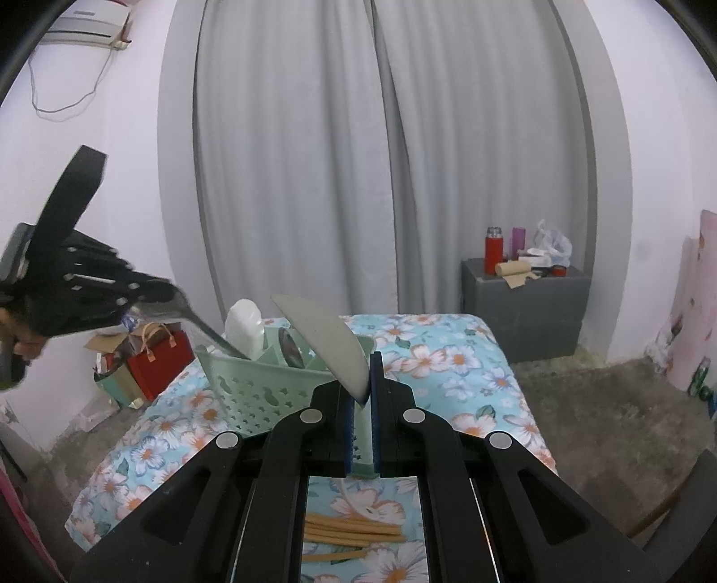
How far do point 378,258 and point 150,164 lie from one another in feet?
4.033

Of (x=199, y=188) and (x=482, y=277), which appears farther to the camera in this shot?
(x=199, y=188)

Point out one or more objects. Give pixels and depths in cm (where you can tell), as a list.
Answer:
- floral-covered table [457, 359]: 40.8 cm
- grey cabinet [524, 301]: 95.1 cm
- utensil handle [202, 328]
- pale green perforated basket [251, 390]: 22.7 cm

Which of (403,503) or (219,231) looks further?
(219,231)

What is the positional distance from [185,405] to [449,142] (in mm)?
1217

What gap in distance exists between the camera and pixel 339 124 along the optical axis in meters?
1.020

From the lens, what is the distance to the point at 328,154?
1096 millimetres

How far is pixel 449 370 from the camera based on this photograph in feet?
1.269

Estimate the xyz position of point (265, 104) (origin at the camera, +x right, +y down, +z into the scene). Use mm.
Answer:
(-478, -899, 998)

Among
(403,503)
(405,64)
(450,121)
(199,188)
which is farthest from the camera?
(199,188)

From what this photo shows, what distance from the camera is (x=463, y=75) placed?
862 millimetres

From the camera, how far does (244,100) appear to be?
991mm

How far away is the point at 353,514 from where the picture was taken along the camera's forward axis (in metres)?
0.206

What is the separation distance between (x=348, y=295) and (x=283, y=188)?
603 mm

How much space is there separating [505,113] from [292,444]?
1.380 meters

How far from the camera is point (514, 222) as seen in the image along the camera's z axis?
1.141 metres

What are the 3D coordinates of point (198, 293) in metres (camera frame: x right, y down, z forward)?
(-0.945, -0.019, 1.333)

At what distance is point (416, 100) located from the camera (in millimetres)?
847
